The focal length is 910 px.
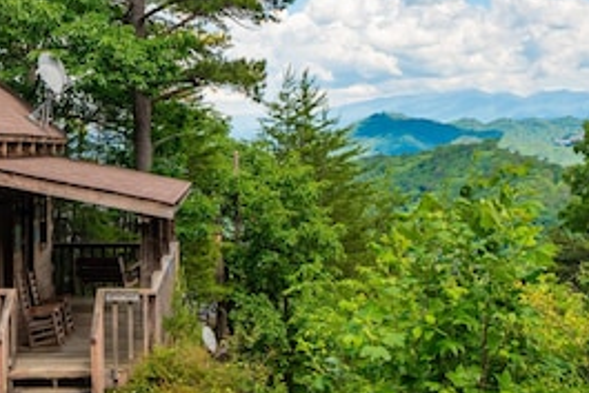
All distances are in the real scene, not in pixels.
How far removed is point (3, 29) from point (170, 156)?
637cm

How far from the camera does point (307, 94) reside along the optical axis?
34991 millimetres

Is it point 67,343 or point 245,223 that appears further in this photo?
point 245,223

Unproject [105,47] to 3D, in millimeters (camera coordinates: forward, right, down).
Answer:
(20939, -4415, -3477)

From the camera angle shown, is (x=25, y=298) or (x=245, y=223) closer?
(x=25, y=298)

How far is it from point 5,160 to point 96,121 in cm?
1106

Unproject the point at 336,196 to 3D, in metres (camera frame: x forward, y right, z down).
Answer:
(35.18, 1.51, -0.04)

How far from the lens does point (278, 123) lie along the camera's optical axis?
3463 cm

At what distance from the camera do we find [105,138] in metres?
25.0

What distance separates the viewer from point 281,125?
34750 millimetres

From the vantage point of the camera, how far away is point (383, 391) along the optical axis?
6088 mm

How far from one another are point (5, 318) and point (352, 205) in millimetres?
23774

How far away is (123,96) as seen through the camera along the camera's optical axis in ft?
77.4

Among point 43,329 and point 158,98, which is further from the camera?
point 158,98

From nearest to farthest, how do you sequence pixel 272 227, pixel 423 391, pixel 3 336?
1. pixel 423 391
2. pixel 3 336
3. pixel 272 227

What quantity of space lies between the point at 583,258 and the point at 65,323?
1156 inches

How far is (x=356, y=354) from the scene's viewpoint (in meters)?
6.60

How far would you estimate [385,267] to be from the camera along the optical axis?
7381 mm

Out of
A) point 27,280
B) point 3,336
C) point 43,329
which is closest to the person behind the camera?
point 3,336

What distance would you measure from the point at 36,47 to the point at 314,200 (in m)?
7.72

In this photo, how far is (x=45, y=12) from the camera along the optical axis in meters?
20.4

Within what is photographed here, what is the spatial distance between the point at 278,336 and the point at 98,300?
8.64 metres

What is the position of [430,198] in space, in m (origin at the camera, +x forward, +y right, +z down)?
(6.52, 0.91, 0.00)
